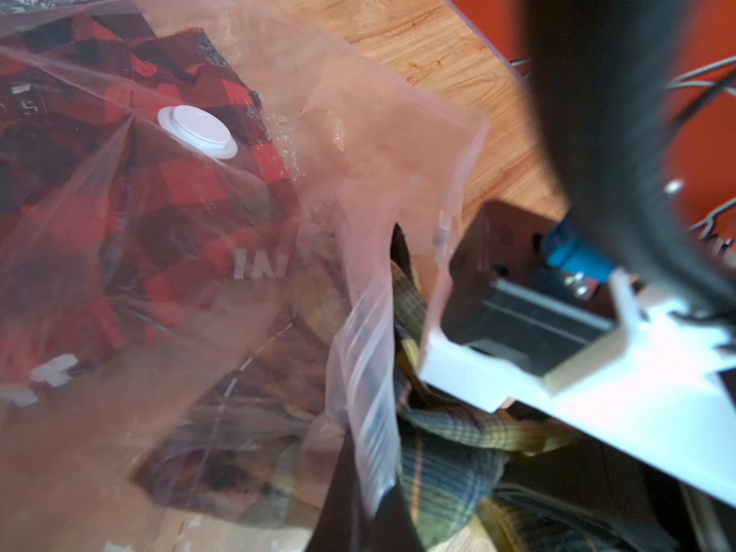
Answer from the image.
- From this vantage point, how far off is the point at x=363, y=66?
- I'd estimate 374 millimeters.
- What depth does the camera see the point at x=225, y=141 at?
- The depth is 244 millimeters.
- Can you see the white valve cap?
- yep
